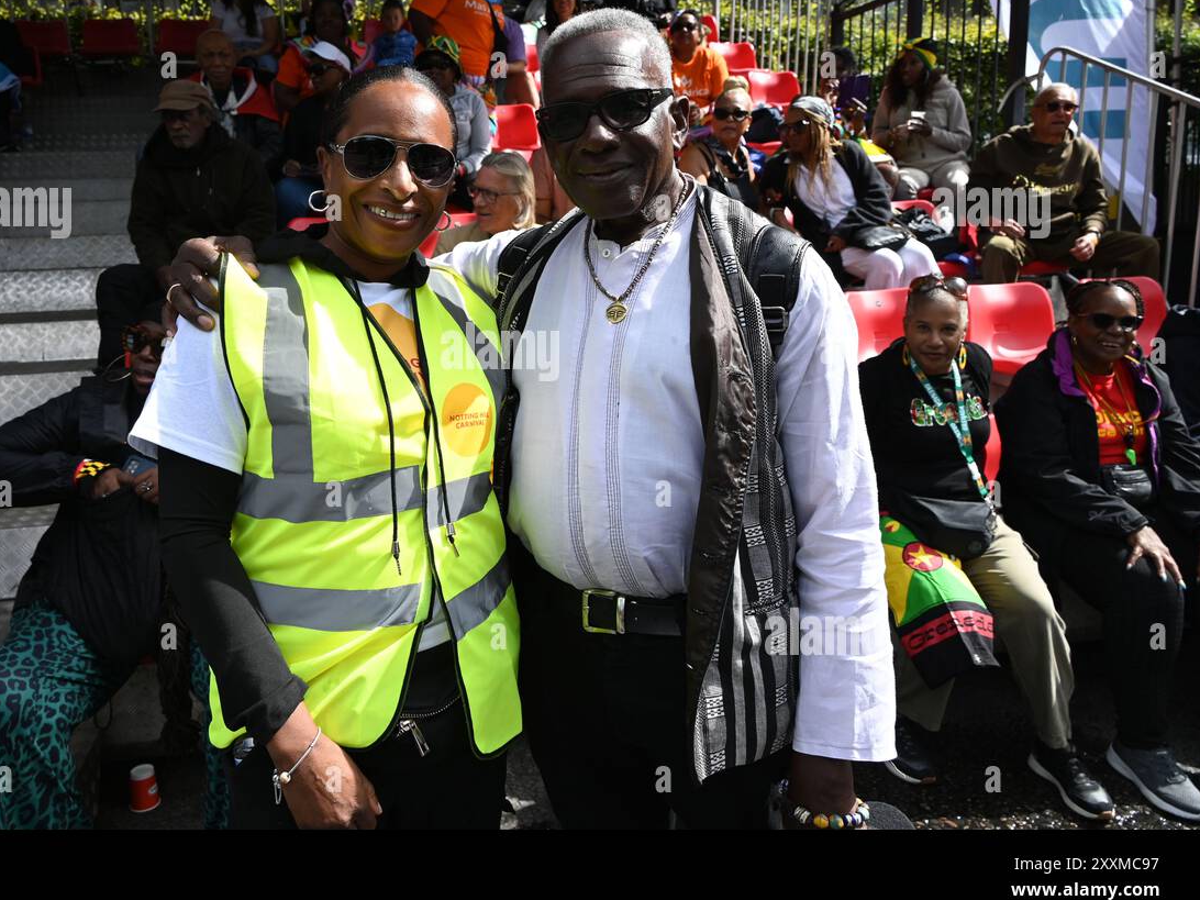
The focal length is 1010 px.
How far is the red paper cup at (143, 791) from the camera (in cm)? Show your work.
Edges: (144, 763), (145, 812)
Physical span: about 15.8 cm
Apparent span = sqrt((145 - 144)^2 + (812 - 763)^2) = 49 px
Depth = focal length * physical span / apparent span = 1010 * 15.8 / 49 = 325.7 cm
